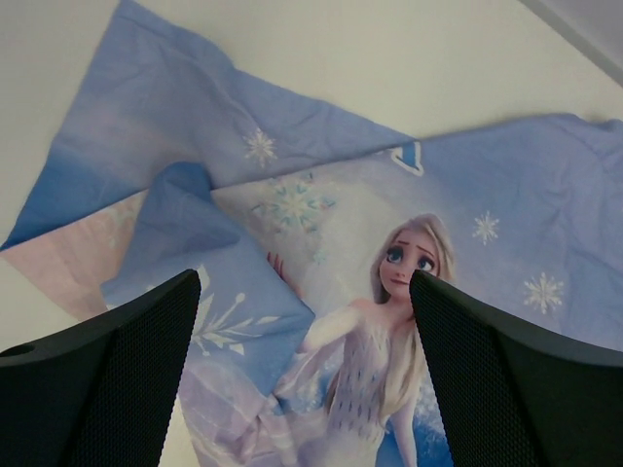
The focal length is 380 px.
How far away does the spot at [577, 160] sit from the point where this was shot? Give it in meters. 0.405 meters
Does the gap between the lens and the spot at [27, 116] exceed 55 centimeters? no
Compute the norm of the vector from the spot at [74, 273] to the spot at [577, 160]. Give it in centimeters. 50.2 centimeters
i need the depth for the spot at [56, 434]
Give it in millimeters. 67 millimeters
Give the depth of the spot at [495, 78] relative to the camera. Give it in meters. 0.397 meters
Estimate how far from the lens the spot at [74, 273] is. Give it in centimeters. 31.2 centimeters
